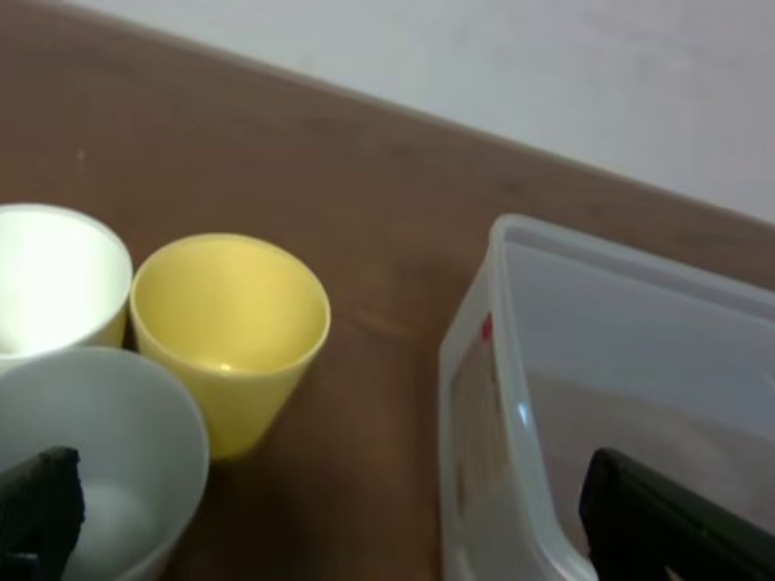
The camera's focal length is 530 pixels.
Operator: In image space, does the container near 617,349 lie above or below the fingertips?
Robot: above
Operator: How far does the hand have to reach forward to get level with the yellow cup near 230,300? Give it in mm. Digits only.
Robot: 157
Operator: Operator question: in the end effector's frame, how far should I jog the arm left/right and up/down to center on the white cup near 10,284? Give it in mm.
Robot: left 137, then down 23
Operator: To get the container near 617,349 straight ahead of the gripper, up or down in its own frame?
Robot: down
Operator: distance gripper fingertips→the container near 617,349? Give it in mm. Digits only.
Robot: 296
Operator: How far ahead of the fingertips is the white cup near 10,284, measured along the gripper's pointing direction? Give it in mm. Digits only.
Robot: 135
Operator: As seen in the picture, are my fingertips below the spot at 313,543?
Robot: no
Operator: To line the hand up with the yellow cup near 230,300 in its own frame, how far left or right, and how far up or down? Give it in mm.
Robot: left 46, then down 42
